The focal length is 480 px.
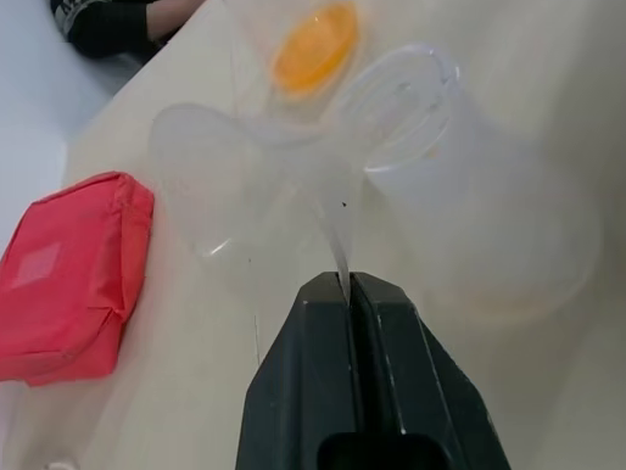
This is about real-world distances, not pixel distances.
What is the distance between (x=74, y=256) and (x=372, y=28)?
1.170 feet

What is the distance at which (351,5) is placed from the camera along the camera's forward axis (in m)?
0.452

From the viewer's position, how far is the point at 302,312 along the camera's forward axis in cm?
7.3

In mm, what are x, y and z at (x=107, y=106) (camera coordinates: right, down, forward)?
(-354, -222, 830)

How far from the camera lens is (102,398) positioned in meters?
0.430

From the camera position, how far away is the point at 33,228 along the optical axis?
0.561 meters

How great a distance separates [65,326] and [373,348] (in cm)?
42.3

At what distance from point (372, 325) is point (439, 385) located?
0.042ft

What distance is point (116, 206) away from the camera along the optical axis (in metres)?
0.500

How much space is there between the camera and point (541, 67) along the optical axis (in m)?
0.280

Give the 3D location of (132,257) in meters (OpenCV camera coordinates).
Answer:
(-0.182, 0.023, 0.480)

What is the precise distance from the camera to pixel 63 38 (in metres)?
1.001

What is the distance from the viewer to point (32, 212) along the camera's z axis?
589 millimetres

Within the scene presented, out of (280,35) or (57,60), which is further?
(57,60)

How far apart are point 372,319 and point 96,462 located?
0.414m

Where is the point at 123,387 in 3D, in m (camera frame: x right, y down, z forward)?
(-0.168, 0.136, 0.416)

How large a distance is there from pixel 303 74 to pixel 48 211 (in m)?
0.354

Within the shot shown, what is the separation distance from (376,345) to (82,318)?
1.381ft

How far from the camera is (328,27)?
1.430ft
